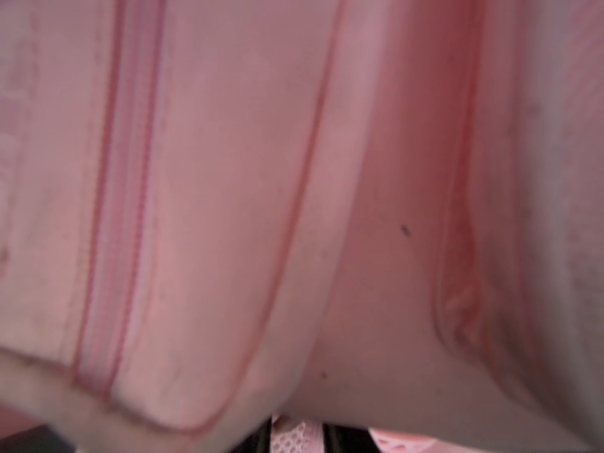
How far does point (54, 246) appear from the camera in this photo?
60 mm

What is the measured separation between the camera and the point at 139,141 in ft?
0.187

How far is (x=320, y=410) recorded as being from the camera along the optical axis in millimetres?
69

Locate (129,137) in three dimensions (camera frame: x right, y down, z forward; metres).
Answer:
(-0.039, -0.019, 0.057)

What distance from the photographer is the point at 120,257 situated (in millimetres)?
59

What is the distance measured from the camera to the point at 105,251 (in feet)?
0.193

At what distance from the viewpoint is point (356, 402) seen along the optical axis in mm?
70

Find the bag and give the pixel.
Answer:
(226, 196)

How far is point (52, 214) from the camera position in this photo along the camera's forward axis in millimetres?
59

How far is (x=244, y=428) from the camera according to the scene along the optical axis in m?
0.067

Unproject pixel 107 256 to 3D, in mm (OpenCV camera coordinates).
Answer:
(-45, 7, 59)
